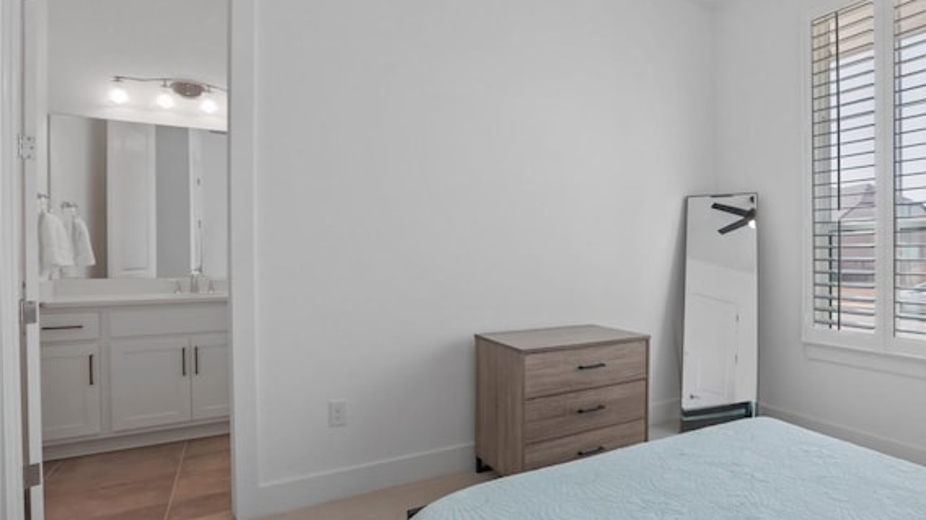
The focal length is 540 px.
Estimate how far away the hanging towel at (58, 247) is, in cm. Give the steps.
Opposite edges: (47, 210), (50, 276)
Actual size: about 38.5 cm
Apparent size = sqrt((50 - 47)^2 + (276 - 210)^2) = 66 px
Distance from the camera = focal length * actual size / apparent size = 540 * 38.5 / 66 = 315.0 cm
